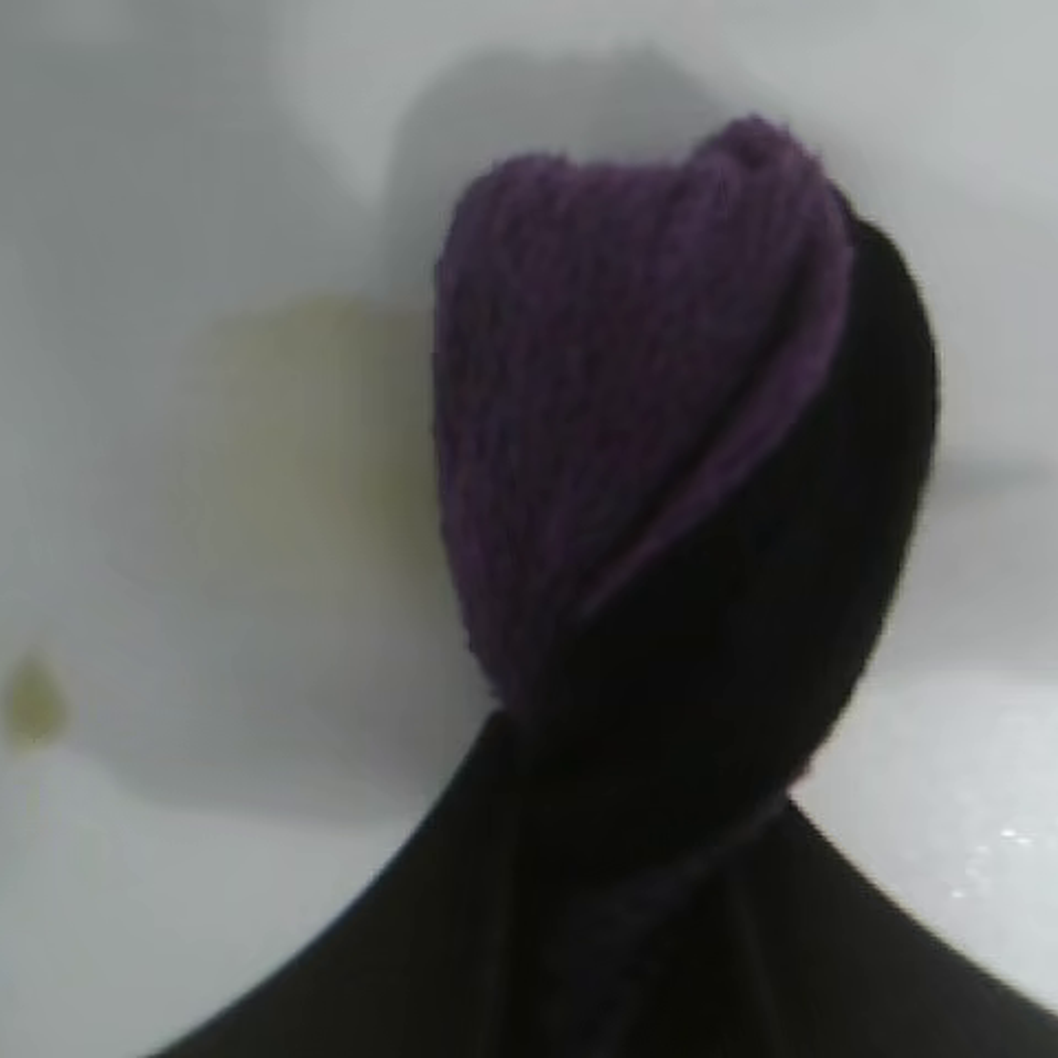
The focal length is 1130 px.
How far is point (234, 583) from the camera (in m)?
0.14
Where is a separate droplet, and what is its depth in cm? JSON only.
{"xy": [34, 697], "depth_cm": 14.0}
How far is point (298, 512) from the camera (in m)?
0.13
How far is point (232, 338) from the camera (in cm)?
12.9
